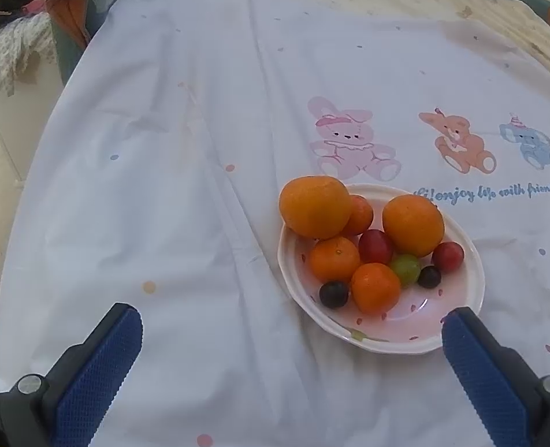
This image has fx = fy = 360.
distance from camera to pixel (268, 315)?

275 mm

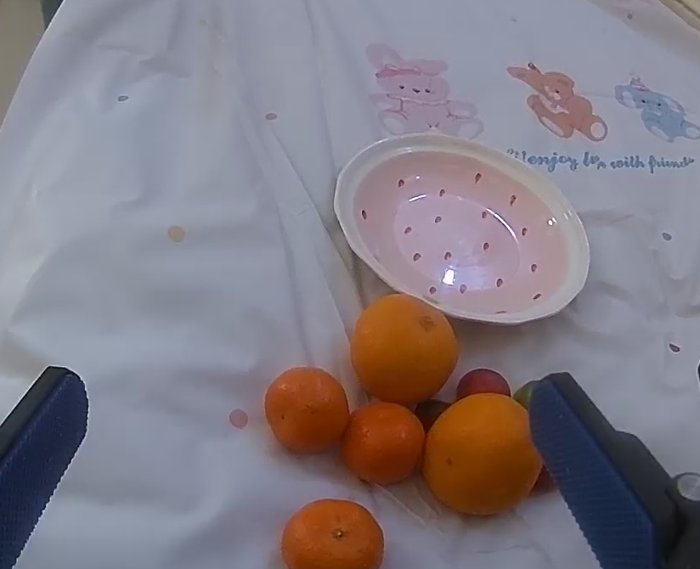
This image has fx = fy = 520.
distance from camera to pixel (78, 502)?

208 mm

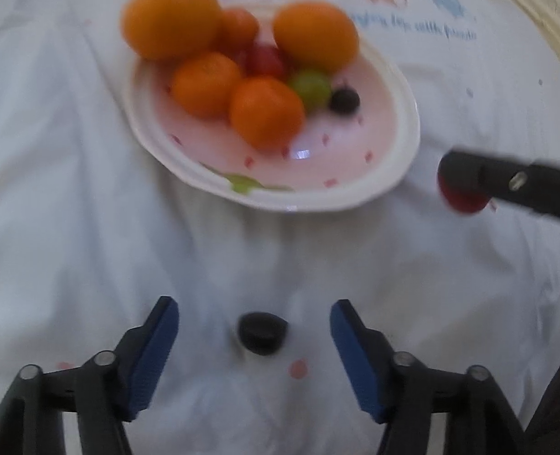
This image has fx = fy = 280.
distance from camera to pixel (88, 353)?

108 mm

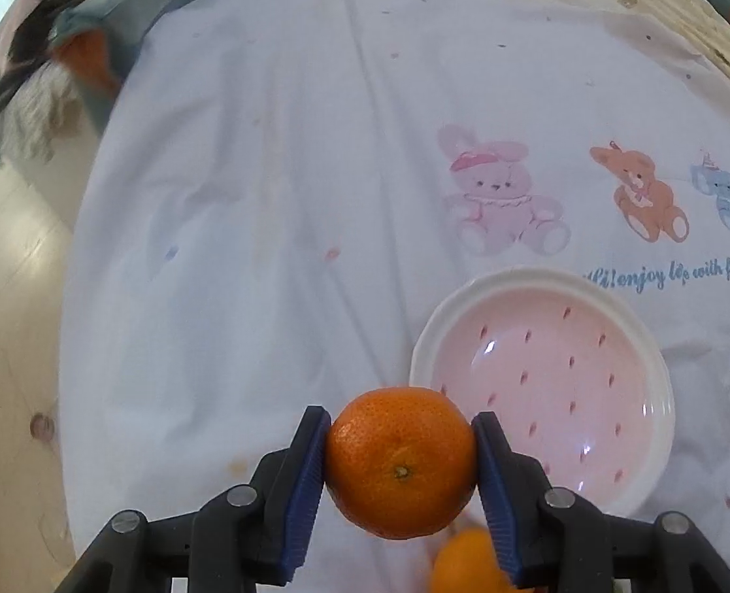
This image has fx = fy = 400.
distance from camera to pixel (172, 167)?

325 mm

